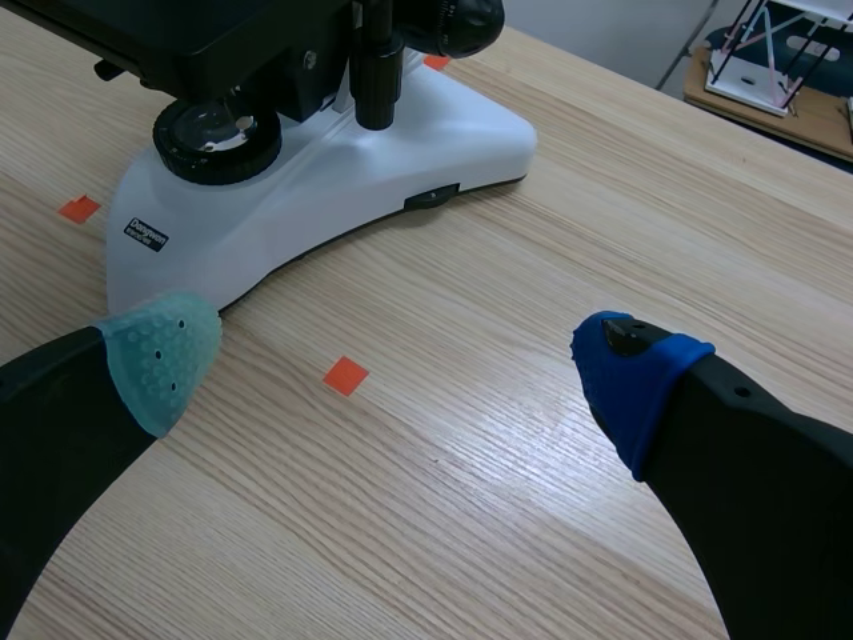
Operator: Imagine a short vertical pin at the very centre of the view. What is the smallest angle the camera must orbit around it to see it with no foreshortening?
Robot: 59 degrees
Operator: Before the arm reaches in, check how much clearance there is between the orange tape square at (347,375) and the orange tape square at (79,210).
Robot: 19.8 cm
